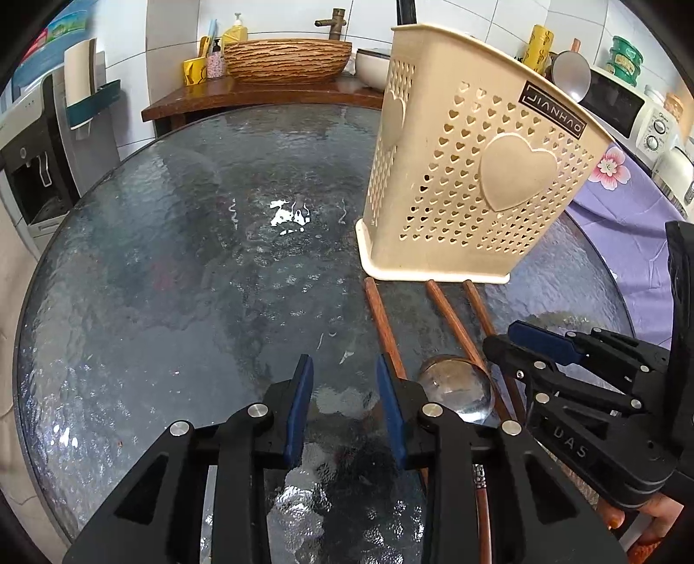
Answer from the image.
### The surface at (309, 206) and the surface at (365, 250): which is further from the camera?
It's the surface at (309, 206).

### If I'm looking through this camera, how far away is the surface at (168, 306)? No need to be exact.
Estimated at 15 centimetres.

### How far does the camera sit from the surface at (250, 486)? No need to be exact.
Estimated at 5 centimetres.

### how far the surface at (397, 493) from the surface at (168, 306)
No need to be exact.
18 centimetres or so.

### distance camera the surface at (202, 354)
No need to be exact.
Looks like 13 centimetres.

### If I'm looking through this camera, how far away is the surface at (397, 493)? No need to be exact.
Approximately 11 centimetres.

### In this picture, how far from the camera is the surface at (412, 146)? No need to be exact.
Close to 11 centimetres.

